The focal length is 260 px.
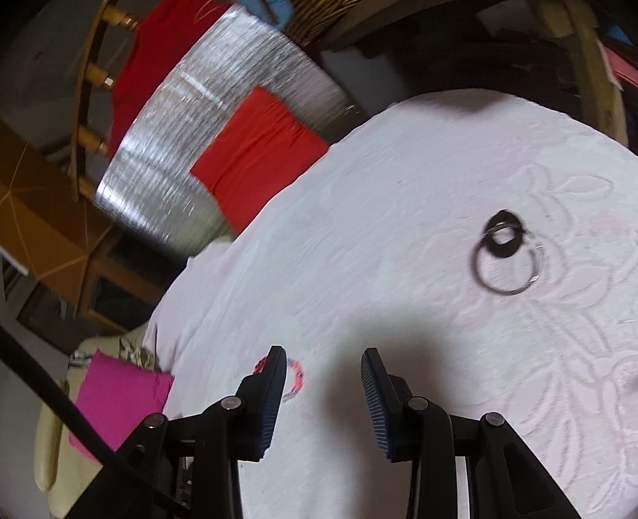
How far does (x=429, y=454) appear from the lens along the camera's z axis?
0.160 ft

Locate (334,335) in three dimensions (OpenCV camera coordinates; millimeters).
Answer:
(17, 84, 283)

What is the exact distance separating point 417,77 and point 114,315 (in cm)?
166.1

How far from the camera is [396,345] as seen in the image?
0.225 metres

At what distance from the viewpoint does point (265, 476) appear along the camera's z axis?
0.730 feet

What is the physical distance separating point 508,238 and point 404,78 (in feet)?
3.099

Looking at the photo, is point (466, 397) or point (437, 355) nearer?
point (466, 397)

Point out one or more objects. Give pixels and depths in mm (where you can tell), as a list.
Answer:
- red bracelet [299, 377]
- pink cushion [119, 404]: 511 mm
- black cable [51, 396]

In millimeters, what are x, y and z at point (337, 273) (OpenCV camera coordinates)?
(25, 18, 339)

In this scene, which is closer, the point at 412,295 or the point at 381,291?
the point at 412,295

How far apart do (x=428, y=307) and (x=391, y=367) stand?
65 mm

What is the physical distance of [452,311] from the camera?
0.205 m

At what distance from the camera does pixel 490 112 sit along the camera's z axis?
0.305 m

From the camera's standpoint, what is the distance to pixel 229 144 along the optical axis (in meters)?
0.811

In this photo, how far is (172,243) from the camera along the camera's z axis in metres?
1.076

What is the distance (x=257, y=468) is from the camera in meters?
0.237

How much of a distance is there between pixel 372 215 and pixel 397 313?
6.31 inches

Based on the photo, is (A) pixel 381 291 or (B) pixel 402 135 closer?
(A) pixel 381 291
